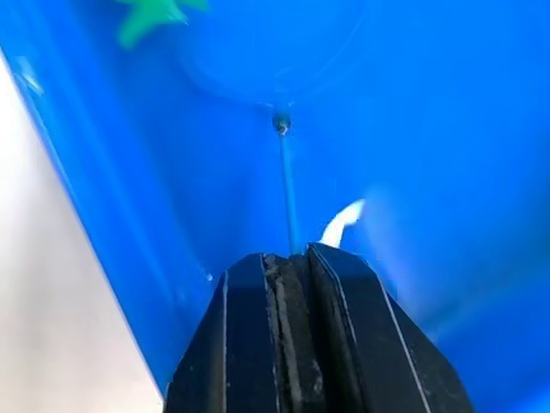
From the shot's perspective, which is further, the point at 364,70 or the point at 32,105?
the point at 364,70

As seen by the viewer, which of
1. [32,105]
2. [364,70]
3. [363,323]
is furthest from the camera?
[364,70]

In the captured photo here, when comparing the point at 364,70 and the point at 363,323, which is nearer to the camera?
the point at 363,323

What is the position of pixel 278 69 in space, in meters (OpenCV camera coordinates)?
(0.001, -0.041, 0.153)

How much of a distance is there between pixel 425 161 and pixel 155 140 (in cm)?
8.1

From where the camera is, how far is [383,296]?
0.233 feet

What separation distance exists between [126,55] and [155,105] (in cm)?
1.7

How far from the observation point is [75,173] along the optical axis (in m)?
0.115

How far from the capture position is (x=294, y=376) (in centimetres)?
6.3

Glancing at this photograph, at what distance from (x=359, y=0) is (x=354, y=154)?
5.2cm

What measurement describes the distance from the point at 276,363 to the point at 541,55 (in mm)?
157

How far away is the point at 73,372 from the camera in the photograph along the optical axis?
146 mm

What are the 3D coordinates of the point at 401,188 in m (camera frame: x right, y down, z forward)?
(0.038, -0.005, 0.151)

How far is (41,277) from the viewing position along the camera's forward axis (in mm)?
149

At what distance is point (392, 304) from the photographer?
0.229 feet

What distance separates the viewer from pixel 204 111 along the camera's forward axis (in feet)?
0.488

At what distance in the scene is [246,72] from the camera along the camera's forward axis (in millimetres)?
152
